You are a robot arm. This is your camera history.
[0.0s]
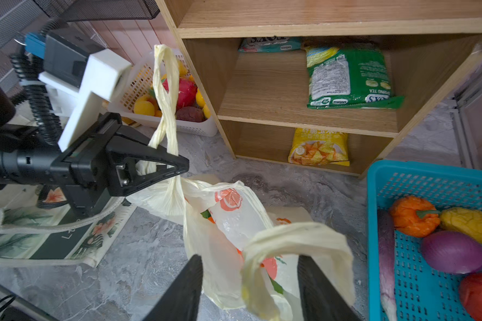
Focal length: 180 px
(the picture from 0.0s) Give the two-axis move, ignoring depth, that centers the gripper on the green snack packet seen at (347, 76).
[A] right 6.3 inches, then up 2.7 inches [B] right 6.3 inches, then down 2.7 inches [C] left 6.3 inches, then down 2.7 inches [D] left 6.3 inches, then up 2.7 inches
A
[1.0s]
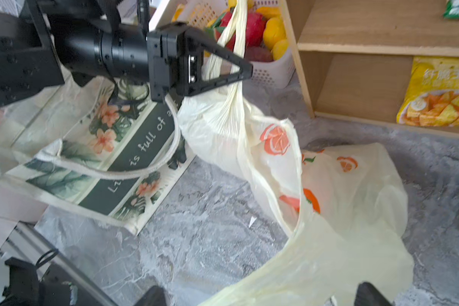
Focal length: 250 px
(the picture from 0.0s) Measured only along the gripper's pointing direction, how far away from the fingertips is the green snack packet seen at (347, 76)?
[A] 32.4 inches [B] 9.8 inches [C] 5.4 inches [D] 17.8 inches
B
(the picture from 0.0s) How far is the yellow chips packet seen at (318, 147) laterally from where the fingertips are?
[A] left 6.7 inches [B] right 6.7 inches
B
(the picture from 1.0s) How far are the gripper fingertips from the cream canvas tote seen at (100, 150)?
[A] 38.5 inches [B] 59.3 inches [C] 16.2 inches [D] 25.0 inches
C
